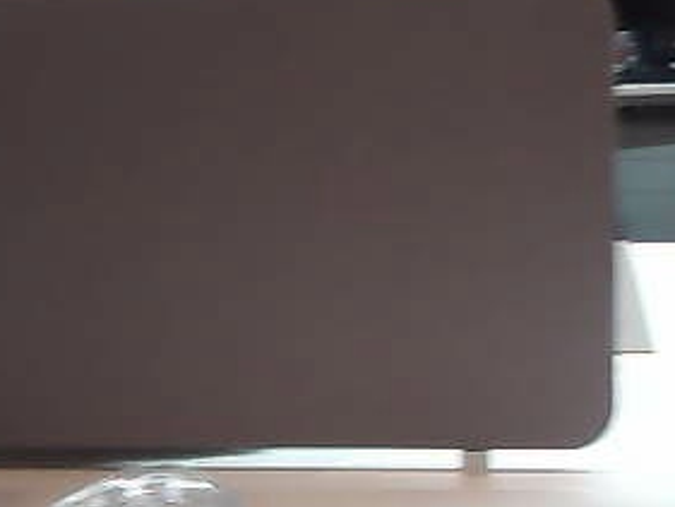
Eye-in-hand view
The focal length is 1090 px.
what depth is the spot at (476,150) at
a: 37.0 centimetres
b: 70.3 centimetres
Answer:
b
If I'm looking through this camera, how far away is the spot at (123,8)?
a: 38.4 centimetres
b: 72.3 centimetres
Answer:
b
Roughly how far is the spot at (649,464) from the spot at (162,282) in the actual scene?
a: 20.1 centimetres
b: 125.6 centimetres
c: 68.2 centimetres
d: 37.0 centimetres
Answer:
d
